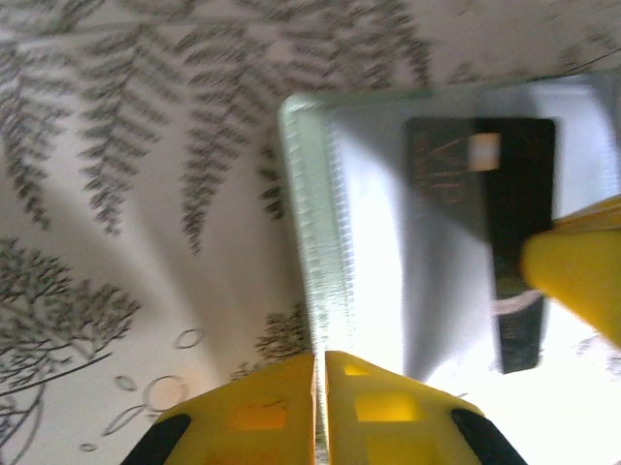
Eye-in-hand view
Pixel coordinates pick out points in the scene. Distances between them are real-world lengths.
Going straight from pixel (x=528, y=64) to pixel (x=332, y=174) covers 96 mm.
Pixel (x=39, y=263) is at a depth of 76 mm.
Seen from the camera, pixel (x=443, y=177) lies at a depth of 114 mm.
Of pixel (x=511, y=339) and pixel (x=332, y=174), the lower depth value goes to pixel (x=332, y=174).
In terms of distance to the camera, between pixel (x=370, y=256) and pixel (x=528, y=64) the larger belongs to pixel (x=528, y=64).
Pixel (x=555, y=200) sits 121 mm from the camera.
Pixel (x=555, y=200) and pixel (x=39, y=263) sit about 143 mm from each other.
